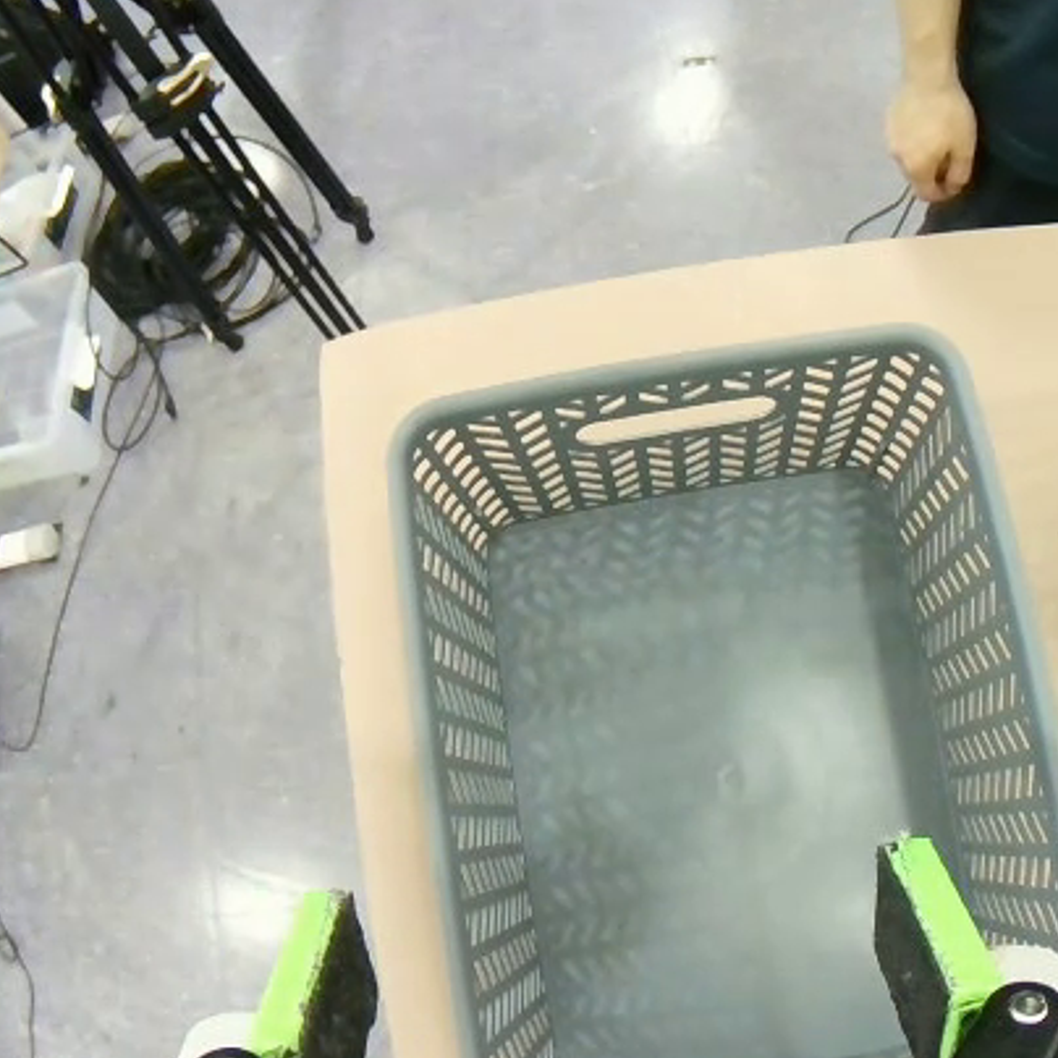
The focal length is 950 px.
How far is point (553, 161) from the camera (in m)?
1.532
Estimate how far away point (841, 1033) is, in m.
0.403
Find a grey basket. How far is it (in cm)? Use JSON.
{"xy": [724, 645], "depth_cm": 44.5}
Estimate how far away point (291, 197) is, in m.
1.566
